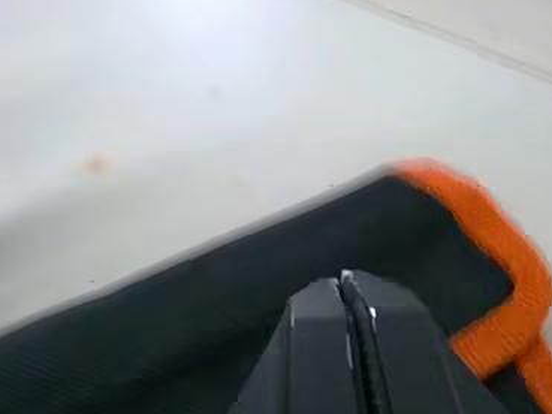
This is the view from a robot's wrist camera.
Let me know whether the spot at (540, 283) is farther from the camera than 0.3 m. Nope
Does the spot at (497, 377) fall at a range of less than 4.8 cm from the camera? Nope
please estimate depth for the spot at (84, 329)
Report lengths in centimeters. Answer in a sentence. The distance from the camera to the spot at (84, 329) is 14.8 cm.
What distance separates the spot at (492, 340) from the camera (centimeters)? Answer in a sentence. The spot at (492, 340) lies at roughly 12.3 cm from the camera.
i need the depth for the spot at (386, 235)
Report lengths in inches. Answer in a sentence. The spot at (386, 235) is at a depth of 6.2 in.
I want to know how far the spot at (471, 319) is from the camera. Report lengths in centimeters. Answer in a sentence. In this image, the depth of the spot at (471, 319) is roughly 13.0 cm.
